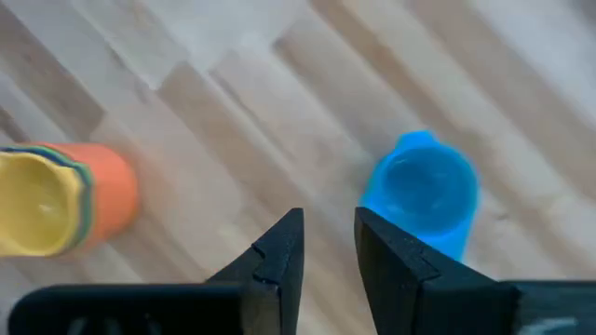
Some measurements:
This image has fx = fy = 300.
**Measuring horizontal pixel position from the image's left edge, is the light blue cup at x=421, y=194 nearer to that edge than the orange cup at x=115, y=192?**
no

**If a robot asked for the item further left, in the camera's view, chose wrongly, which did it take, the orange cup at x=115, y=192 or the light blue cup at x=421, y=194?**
the light blue cup

